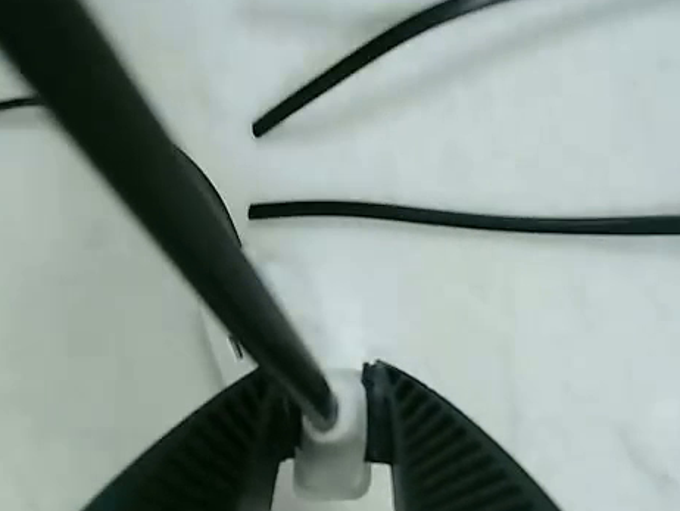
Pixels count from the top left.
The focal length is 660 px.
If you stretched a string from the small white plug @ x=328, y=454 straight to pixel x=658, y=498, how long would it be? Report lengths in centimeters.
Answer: 10.8 centimeters.
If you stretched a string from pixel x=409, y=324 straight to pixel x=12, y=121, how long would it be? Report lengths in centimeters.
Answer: 14.3 centimeters.
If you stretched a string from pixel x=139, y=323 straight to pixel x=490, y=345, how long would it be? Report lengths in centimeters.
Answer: 11.0 centimeters.
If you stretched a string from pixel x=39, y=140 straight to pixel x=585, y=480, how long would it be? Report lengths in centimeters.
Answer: 19.5 centimeters.
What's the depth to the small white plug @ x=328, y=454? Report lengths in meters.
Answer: 0.119 meters.
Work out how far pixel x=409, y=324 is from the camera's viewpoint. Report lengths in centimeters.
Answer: 19.0 centimeters.
